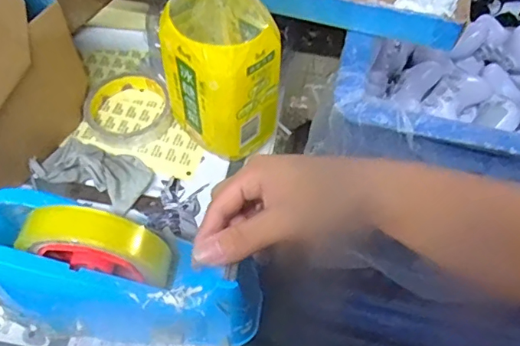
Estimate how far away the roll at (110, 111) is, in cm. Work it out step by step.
Edges: (83, 113), (171, 113)
Real size ≈ 8.9 cm
Size in pixels = 171 - 83 = 88 px
Focal length ≈ 510 px
Distance = focal length × real size / size in pixels = 510 × 8.9 / 88 = 51.6 cm
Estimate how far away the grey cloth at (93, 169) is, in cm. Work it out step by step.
Edges: (30, 160), (142, 195)
Real size ≈ 11.1 cm
Size in pixels = √((142 - 30)² + (195 - 160)²) = 117 px
Distance = focal length × real size / size in pixels = 510 × 11.1 / 117 = 48.4 cm
